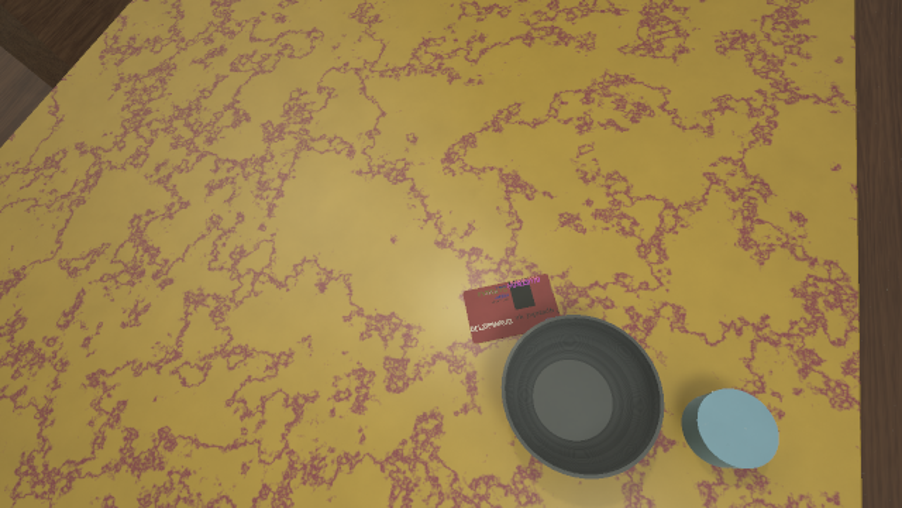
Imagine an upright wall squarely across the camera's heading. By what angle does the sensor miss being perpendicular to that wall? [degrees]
26 degrees.
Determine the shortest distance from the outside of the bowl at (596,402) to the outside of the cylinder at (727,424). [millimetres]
32 mm.
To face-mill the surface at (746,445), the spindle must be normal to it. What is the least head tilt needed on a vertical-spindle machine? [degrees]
0 degrees.
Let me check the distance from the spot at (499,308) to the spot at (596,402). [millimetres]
118 mm.
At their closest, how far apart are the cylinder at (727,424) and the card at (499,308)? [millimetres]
120 mm.
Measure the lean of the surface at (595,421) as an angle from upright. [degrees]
90 degrees.
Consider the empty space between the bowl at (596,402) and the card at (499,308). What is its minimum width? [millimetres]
24 mm.
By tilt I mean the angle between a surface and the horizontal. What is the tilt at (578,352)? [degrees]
46 degrees.
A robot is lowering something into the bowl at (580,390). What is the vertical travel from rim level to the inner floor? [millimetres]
49 mm.
